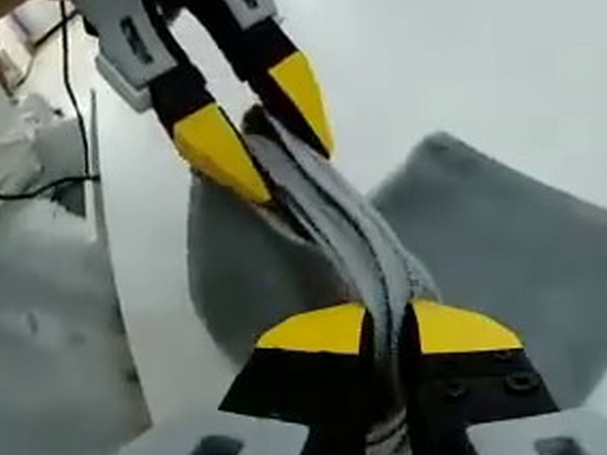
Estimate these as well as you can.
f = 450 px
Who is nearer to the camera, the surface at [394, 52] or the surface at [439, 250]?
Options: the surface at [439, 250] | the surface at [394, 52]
the surface at [439, 250]
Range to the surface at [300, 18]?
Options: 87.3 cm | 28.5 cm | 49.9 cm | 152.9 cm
49.9 cm
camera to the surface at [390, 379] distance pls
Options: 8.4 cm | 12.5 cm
12.5 cm
